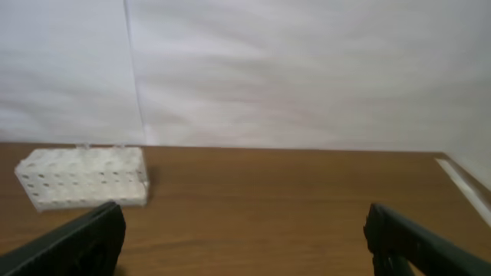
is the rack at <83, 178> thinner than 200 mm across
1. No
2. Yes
2
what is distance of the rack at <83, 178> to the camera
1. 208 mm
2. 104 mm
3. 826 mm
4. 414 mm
4
